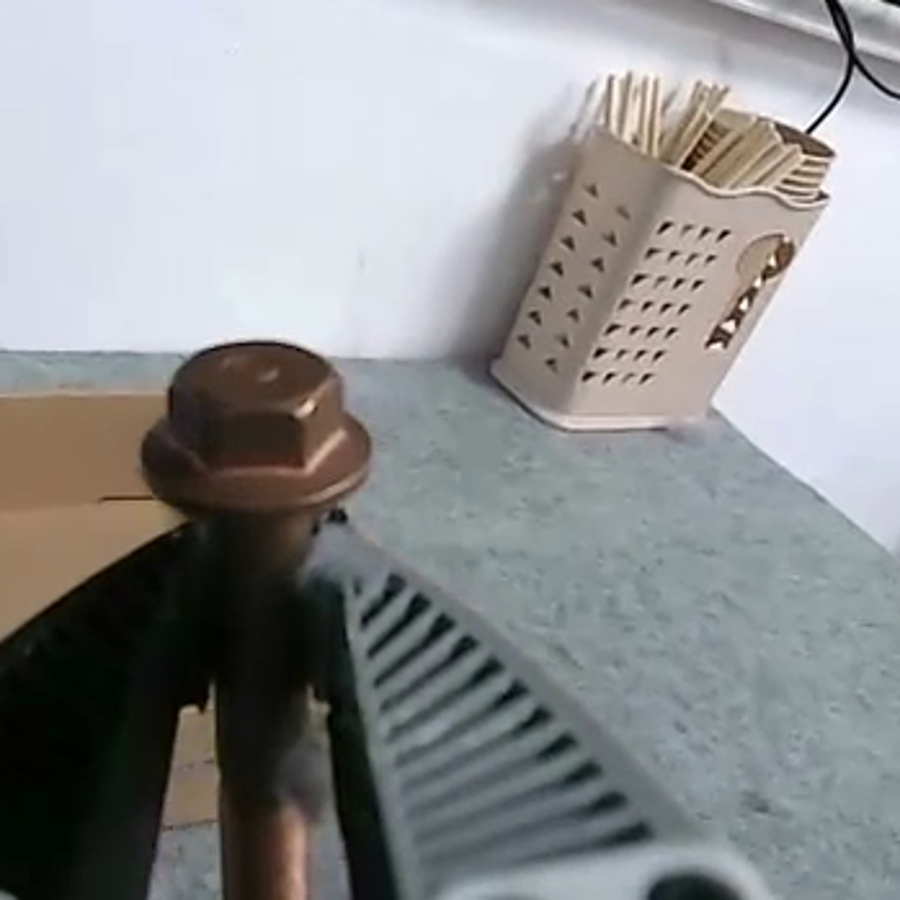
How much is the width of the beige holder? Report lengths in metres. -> ~0.132m
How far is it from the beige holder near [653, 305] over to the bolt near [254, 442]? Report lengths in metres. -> ~0.545m
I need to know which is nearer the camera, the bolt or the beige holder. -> the bolt
